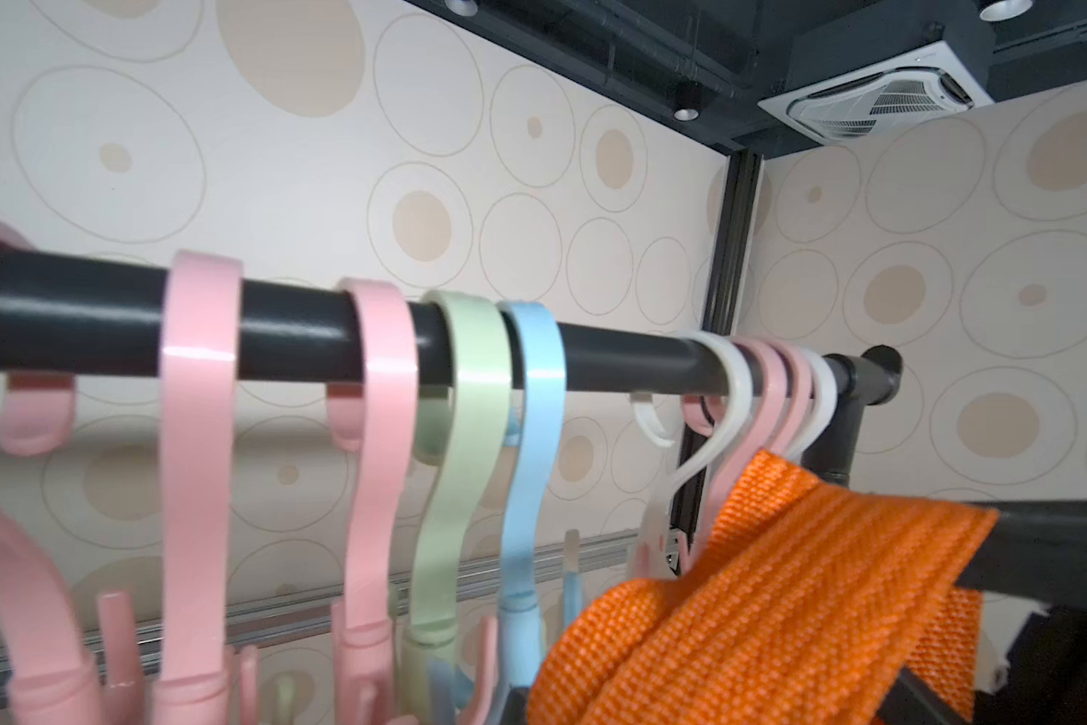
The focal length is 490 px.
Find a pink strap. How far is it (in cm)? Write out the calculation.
Position in the image: (198, 302)
Edges: (183, 678), (203, 255)
Apparent size = √((203 - 183)² + (678 - 255)²) = 423 px
Actual size ≈ 7.1 cm
Distance = focal length · actual size / apparent size = 490 · 7.1 / 423 = 8.2 cm
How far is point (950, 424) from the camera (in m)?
0.495
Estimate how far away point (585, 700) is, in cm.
7.7
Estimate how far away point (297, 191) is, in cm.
40.2
